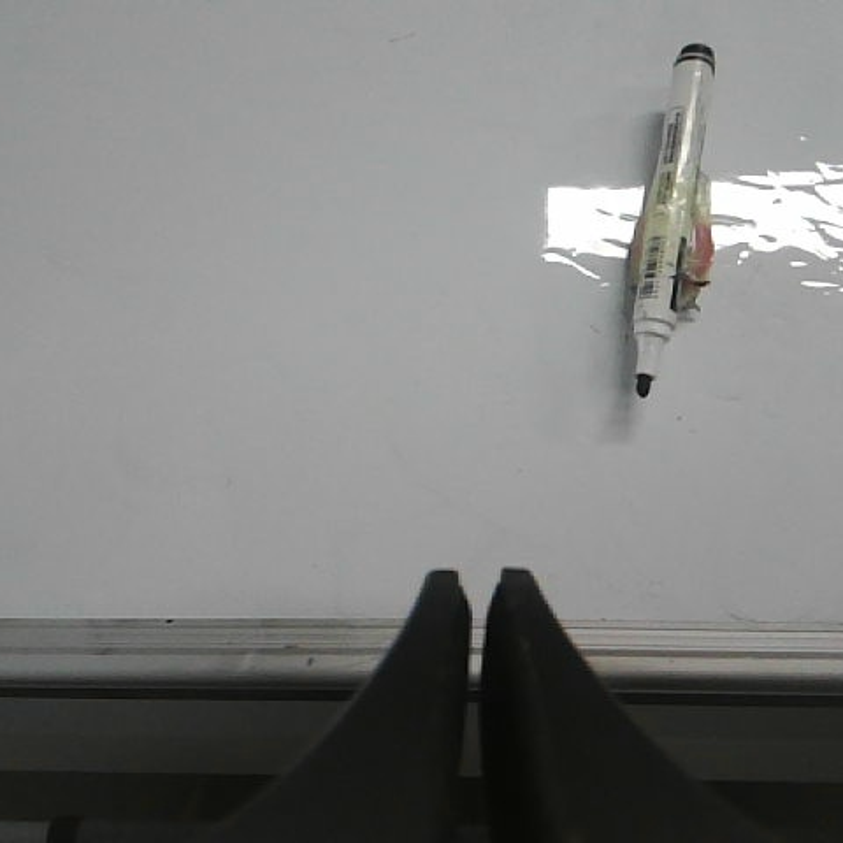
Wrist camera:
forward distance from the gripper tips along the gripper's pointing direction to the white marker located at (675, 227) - 0.203 m
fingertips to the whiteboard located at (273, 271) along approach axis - 0.223 m
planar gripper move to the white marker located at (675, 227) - 0.071 m right and 0.018 m up
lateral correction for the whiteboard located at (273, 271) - 0.074 m left
